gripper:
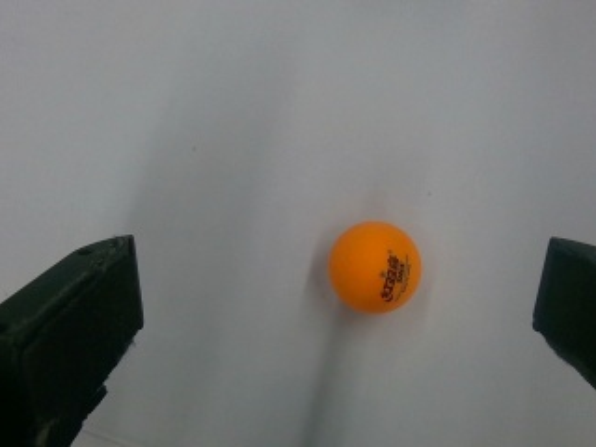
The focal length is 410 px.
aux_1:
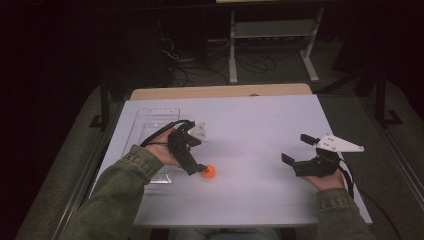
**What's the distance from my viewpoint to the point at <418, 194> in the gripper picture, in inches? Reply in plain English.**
8.0 inches or so.

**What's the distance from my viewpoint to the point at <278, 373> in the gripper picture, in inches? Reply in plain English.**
That's 7.7 inches.

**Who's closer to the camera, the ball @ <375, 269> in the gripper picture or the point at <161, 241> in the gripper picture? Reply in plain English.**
The nearer one is the ball @ <375, 269> in the gripper picture.

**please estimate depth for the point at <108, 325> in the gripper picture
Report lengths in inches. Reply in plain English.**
Looks like 2.9 inches.

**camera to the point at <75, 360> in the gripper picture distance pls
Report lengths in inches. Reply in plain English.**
Close to 2.5 inches.

